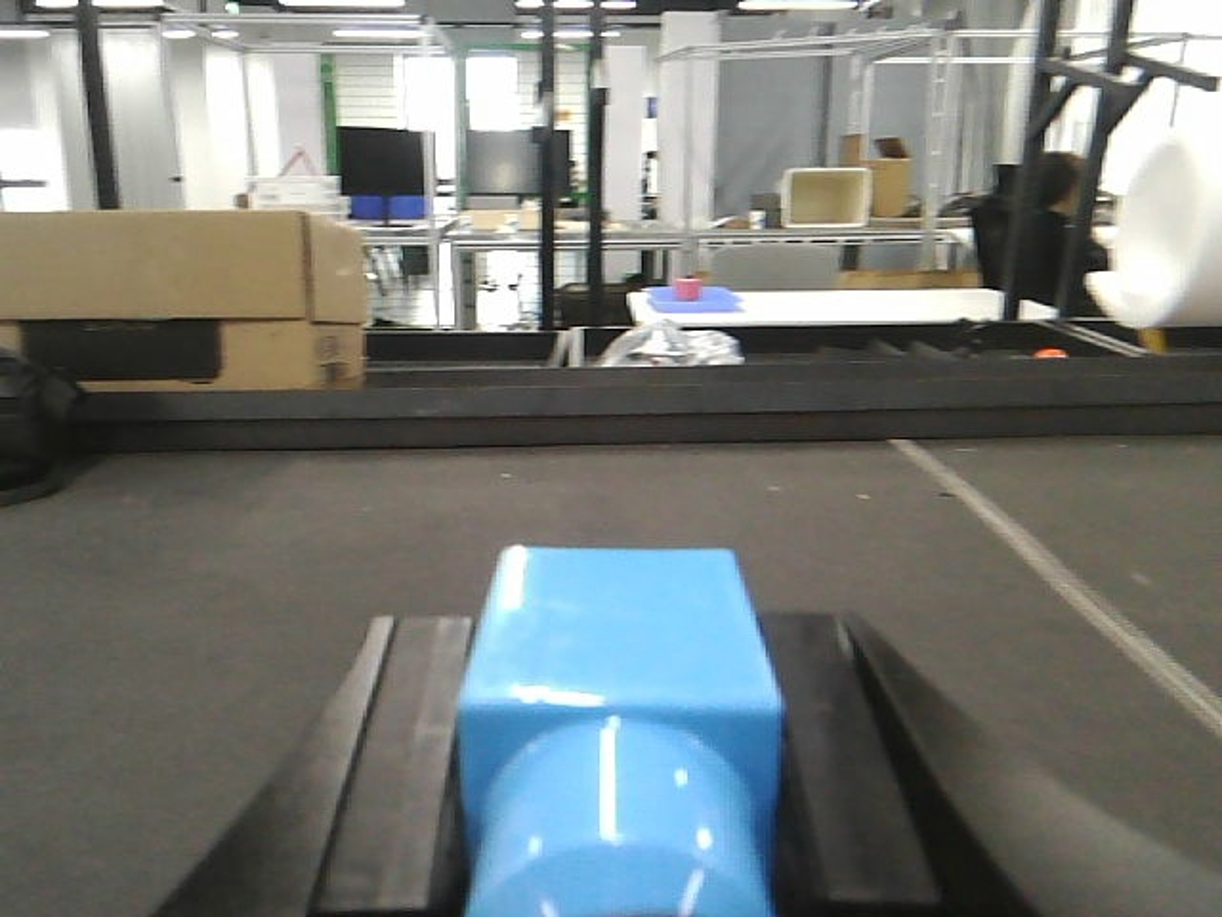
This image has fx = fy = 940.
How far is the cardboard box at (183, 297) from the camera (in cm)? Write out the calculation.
True size ≈ 20.7 cm
Edges: (183, 213), (183, 388)
Size in pixels = 388 − 213 = 175 px
Distance = focal length × true size / size in pixels = 940 × 20.7 / 175 = 111.2 cm
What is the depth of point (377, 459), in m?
1.11
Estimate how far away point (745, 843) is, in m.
0.08
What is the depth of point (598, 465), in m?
1.09
